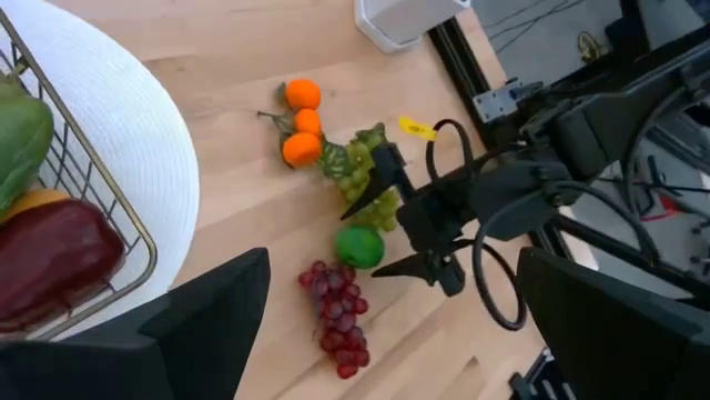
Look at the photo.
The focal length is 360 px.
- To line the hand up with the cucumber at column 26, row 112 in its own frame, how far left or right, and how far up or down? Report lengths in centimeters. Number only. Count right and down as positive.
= [-21.6, -3.3]
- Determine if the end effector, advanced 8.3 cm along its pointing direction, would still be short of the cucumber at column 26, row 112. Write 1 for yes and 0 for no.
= 1
